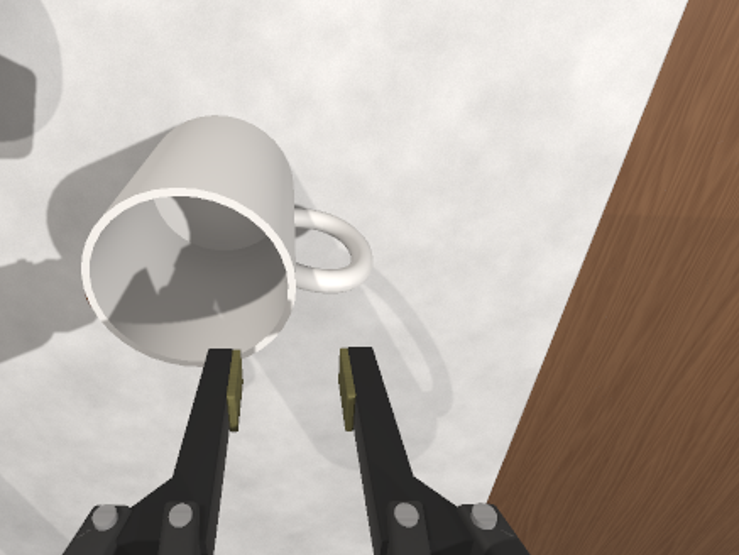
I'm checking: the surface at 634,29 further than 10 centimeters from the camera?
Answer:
Yes.
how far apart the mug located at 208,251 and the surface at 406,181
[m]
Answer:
0.117 meters.
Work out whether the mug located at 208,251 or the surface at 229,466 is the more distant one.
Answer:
The surface at 229,466.
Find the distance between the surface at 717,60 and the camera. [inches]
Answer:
39.6 inches.
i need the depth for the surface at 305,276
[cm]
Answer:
19.0 centimeters.
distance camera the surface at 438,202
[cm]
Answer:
27.4 centimeters.
